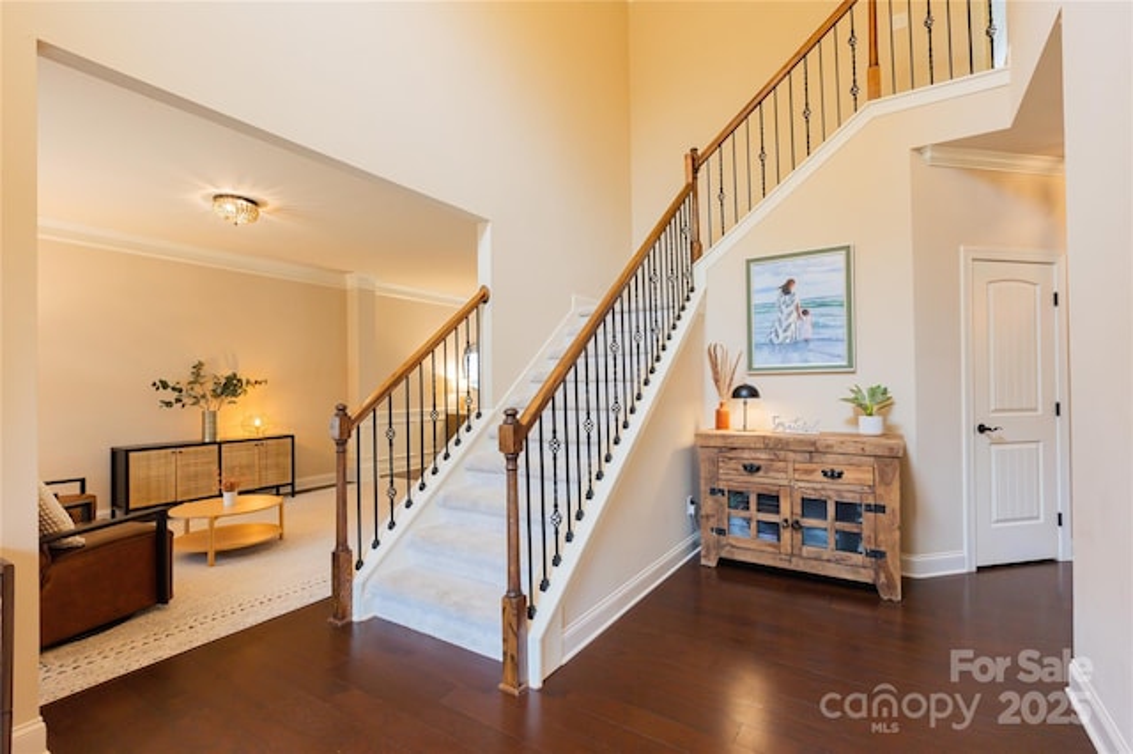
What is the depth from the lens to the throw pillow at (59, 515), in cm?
265.0
